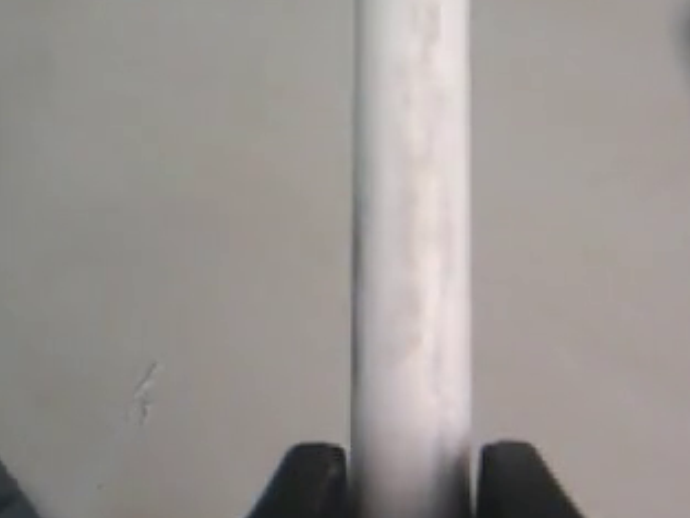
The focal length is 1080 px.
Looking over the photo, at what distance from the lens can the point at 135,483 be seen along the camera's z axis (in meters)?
0.476

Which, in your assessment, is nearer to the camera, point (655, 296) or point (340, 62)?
point (655, 296)

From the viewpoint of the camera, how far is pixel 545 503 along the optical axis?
100 millimetres

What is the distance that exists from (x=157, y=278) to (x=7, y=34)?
308mm

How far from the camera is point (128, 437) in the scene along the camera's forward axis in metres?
0.493

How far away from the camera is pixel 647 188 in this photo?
1.347ft

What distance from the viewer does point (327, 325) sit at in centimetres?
46.3

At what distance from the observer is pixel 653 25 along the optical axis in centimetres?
45.0

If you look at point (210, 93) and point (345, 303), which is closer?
point (345, 303)

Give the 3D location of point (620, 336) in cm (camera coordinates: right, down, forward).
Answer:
(9.8, 2.8, 38.4)

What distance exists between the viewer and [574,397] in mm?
382

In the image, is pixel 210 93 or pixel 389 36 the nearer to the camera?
pixel 389 36

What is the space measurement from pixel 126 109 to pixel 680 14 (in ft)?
1.069

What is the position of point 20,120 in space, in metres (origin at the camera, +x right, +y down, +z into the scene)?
(-0.202, -0.087, 0.691)

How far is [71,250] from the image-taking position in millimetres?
591

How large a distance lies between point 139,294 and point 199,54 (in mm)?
159

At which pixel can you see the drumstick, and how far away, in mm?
[415,135], 112 mm

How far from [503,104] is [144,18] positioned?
0.954ft
